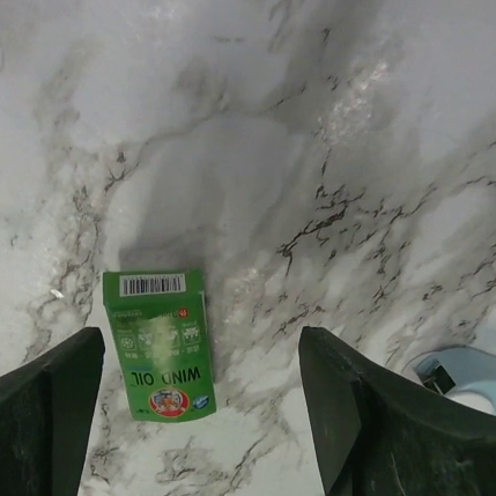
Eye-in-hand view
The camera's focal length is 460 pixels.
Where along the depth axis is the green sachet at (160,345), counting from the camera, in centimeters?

approx. 15.8 centimeters

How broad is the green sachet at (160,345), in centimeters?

approx. 3.4 centimeters

